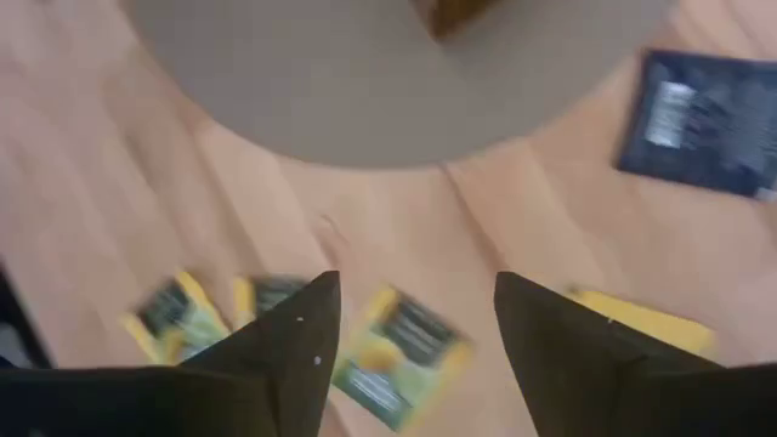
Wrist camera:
The Euclidean distance from the gripper fingertips to the dark blue tea packet is 0.192 m.
